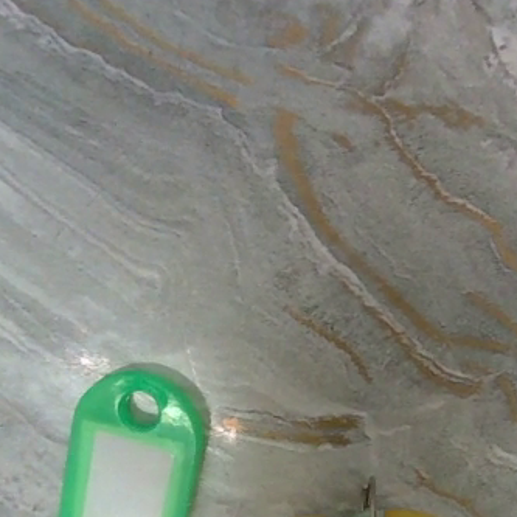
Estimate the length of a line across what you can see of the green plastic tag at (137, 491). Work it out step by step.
True size: about 2.3 cm
Edge pixels: (63, 476), (191, 502)
Apparent size = sqrt((191 - 63)^2 + (502 - 476)^2) = 131 px
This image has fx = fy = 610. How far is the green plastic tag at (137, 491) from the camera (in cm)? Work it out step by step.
Depth = focal length * true size / apparent size = 610 * 2.3 / 131 = 10.7 cm
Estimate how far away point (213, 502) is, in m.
0.105
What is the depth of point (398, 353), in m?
0.097
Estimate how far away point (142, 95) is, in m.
0.089
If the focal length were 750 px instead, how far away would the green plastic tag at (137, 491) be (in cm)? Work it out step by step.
Depth = focal length * true size / apparent size = 750 * 2.3 / 131 = 13.2 cm
